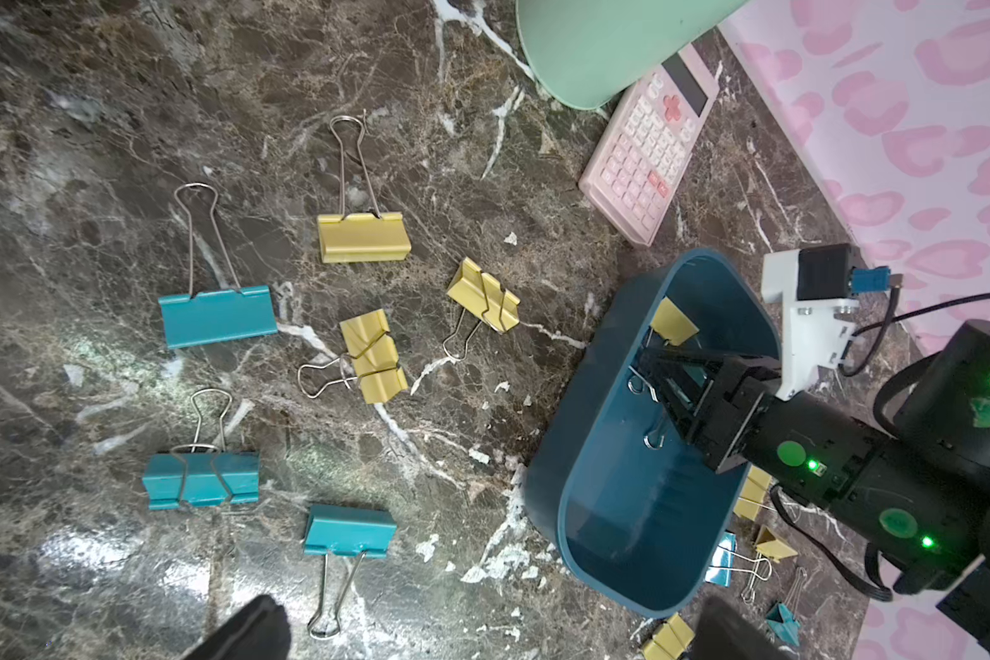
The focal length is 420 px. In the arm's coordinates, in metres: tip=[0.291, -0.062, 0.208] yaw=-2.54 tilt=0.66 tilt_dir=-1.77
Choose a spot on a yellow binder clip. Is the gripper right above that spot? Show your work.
Yellow binder clip: pixel (359, 238)
Going straight down, the gripper lands at: (336, 456)
Error right in the picture: about 0.012 m
Error up in the picture: about 0.124 m
Picture right, in the arm's axes = (cos(yaw), sin(yaw)) = (cos(-2.54), sin(-2.54)) = (-0.824, -0.566)
Picture up, in the arm's axes = (-sin(yaw), cos(yaw)) = (0.566, -0.824)
Move = error right * picture right + error up * picture up = 0.012 * (-0.824, -0.566) + 0.124 * (0.566, -0.824) = (0.060, -0.109) m
Goal = tip + move = (0.291, -0.062) + (0.060, -0.109) = (0.351, -0.171) m
Distance to move = sqrt(0.060^2 + (-0.109)^2) = 0.124 m
Lined up (within 0.02 m)? 0.124 >= 0.02, so no
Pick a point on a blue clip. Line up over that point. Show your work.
Blue clip: pixel (224, 314)
Going straight down, the gripper lands at: (336, 456)
Error right in the picture: about -0.058 m
Error up in the picture: about 0.078 m
Picture right, in the arm's axes = (cos(yaw), sin(yaw)) = (cos(-2.54), sin(-2.54)) = (-0.824, -0.566)
Picture up, in the arm's axes = (-sin(yaw), cos(yaw)) = (0.566, -0.824)
Move = error right * picture right + error up * picture up = -0.058 * (-0.824, -0.566) + 0.078 * (0.566, -0.824) = (0.092, -0.031) m
Goal = tip + move = (0.291, -0.062) + (0.092, -0.031) = (0.383, -0.093) m
Distance to move = sqrt(0.092^2 + (-0.031)^2) = 0.097 m
Lined up to begin with (within 0.02 m)? 0.097 >= 0.02, so no
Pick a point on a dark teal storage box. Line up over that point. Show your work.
Dark teal storage box: pixel (633, 509)
Going straight down, the gripper lands at: (336, 456)
Error right in the picture: about 0.253 m
Error up in the picture: about -0.069 m
Picture right, in the arm's axes = (cos(yaw), sin(yaw)) = (cos(-2.54), sin(-2.54)) = (-0.824, -0.566)
Picture up, in the arm's axes = (-sin(yaw), cos(yaw)) = (0.566, -0.824)
Move = error right * picture right + error up * picture up = 0.253 * (-0.824, -0.566) + (-0.069) * (0.566, -0.824) = (-0.248, -0.086) m
Goal = tip + move = (0.291, -0.062) + (-0.248, -0.086) = (0.043, -0.148) m
Distance to move = sqrt((-0.248)^2 + (-0.086)^2) = 0.262 m
Lined up to begin with (within 0.02 m)? 0.262 >= 0.02, so no
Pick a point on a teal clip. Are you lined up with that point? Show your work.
Teal clip: pixel (212, 478)
Going straight down, the gripper lands at: (336, 456)
Error right in the picture: about -0.064 m
Error up in the picture: about -0.001 m
Picture right, in the arm's axes = (cos(yaw), sin(yaw)) = (cos(-2.54), sin(-2.54)) = (-0.824, -0.566)
Picture up, in the arm's axes = (-sin(yaw), cos(yaw)) = (0.566, -0.824)
Move = error right * picture right + error up * picture up = -0.064 * (-0.824, -0.566) + (-0.001) * (0.566, -0.824) = (0.052, 0.037) m
Goal = tip + move = (0.291, -0.062) + (0.052, 0.037) = (0.343, -0.025) m
Distance to move = sqrt(0.052^2 + 0.037^2) = 0.064 m
Lined up (within 0.02 m)? 0.064 >= 0.02, so no
